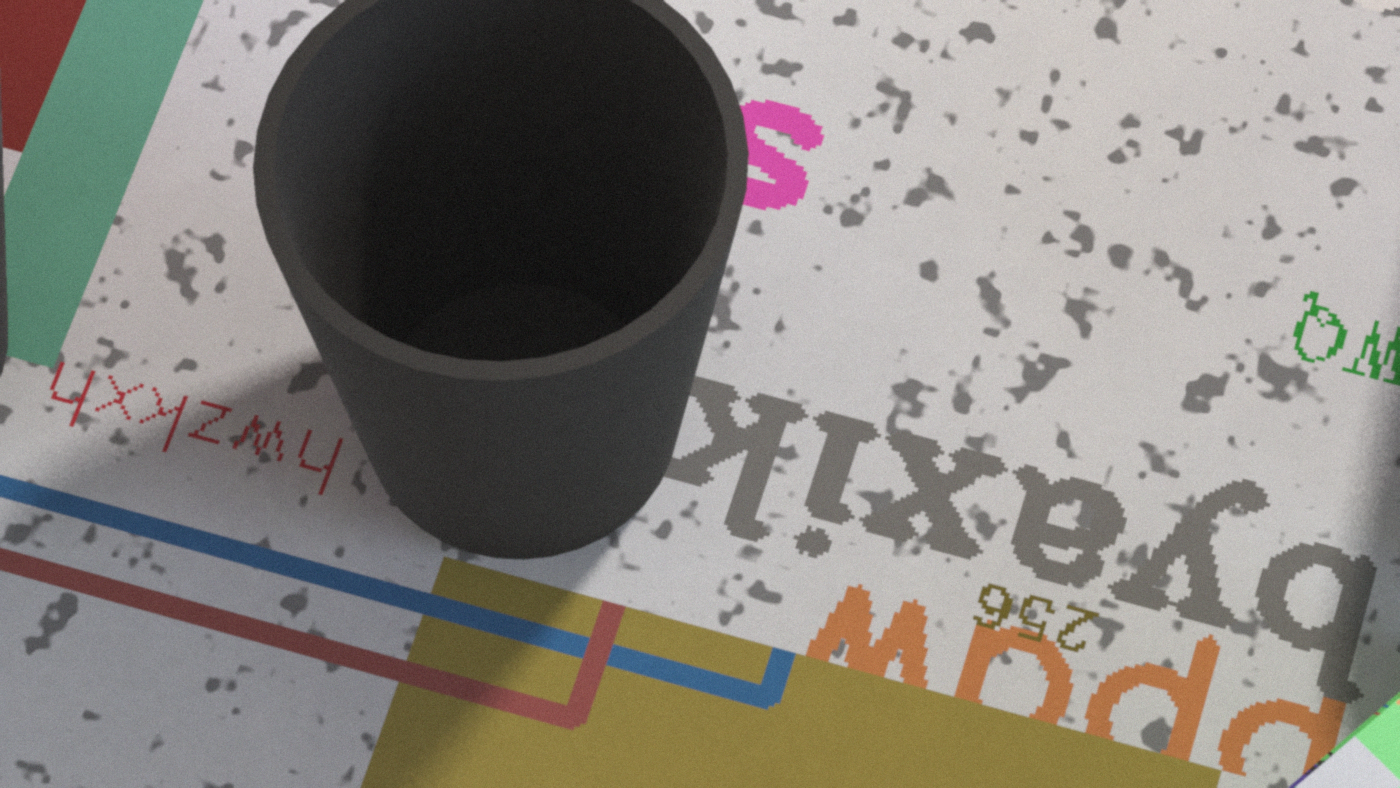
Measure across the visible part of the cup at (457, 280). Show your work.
Physical size ~ 6.1 cm
Edges: (285, 280), (721, 280)
Apparent size = 721 - 285 = 436 px
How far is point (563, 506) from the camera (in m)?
0.732
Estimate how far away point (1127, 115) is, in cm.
78.9
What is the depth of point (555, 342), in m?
0.766
